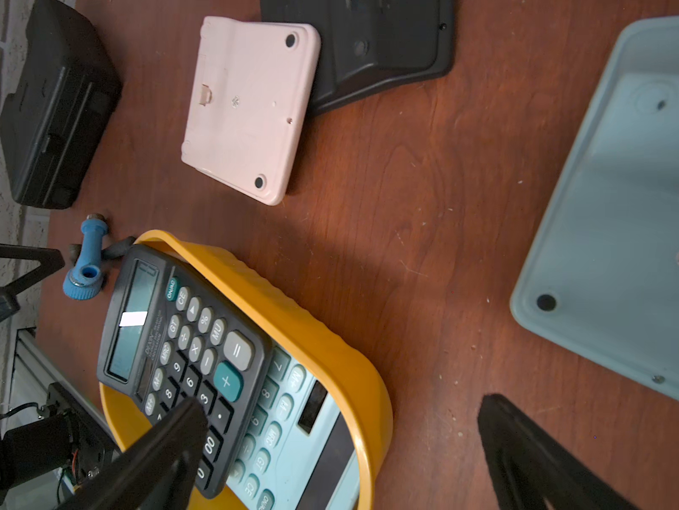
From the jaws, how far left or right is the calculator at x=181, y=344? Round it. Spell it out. left twelve centimetres
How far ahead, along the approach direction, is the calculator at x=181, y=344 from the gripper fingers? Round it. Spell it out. nine centimetres
